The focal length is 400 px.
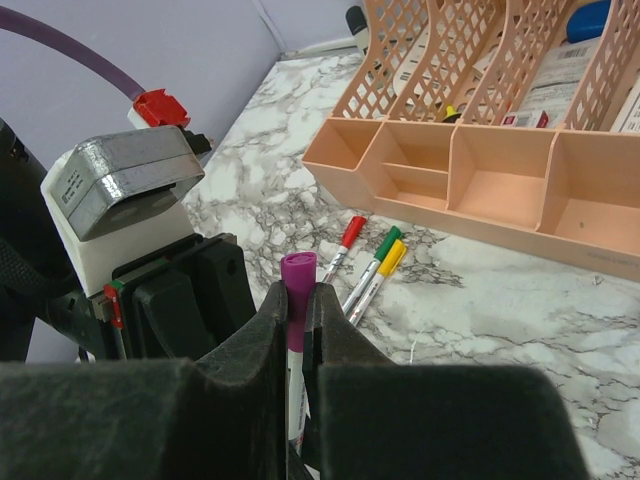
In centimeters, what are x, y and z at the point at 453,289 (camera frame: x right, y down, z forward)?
(12.1, 4.4, 36.2)

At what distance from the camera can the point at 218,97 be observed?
76.1 centimetres

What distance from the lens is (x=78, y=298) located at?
0.202 meters

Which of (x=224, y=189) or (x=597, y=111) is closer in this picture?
(x=597, y=111)

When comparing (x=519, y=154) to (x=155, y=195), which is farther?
(x=519, y=154)

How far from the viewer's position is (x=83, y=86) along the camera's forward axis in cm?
60.4

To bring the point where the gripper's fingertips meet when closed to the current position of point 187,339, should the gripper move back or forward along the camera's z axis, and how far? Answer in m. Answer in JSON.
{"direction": "forward", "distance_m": 0.020}

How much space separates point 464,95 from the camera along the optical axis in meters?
0.463

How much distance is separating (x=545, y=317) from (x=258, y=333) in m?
0.292

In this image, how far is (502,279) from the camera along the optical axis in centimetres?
34.2

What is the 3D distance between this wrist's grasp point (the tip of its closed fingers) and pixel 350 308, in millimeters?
265

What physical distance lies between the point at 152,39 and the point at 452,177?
576mm

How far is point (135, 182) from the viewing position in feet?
0.437

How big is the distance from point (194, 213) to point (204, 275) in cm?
52.2

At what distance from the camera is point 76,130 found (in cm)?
61.3

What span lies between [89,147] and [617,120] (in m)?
0.371

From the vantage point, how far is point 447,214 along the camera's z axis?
0.358 m

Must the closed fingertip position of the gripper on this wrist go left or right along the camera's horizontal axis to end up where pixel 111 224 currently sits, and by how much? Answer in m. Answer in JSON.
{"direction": "left", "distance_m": 0.074}

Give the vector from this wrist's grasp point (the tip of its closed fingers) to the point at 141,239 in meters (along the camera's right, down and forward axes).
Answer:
(-0.075, -0.019, 0.028)

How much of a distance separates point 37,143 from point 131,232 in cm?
55.4

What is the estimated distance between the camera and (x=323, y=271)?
45.7cm

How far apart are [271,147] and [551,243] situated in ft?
1.512

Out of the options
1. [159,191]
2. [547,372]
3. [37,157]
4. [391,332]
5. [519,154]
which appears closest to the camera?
[159,191]

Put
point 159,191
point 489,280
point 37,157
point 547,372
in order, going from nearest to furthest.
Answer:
point 159,191
point 547,372
point 489,280
point 37,157

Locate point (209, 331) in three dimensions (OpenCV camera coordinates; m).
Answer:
(-0.057, 0.045, 0.199)

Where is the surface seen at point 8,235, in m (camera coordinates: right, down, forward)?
(-0.146, -0.003, 0.181)

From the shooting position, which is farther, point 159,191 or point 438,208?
point 438,208
